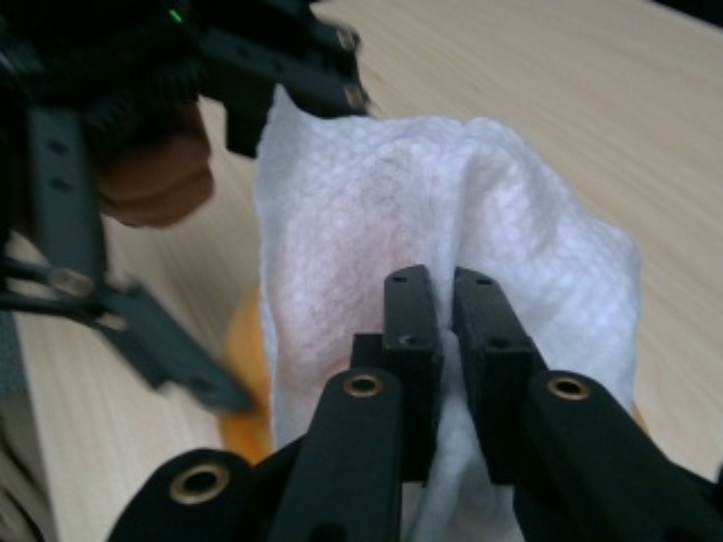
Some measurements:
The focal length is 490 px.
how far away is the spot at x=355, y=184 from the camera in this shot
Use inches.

It's 4.9 inches away.

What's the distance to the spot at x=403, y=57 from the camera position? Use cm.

Maybe 42.9 centimeters.

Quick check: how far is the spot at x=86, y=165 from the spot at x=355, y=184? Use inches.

I get 2.5 inches.

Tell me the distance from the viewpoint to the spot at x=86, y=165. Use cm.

11.9 centimeters or so.

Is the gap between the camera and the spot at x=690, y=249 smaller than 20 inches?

Yes.

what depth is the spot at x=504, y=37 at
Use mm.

Roughly 446 millimeters from the viewpoint.

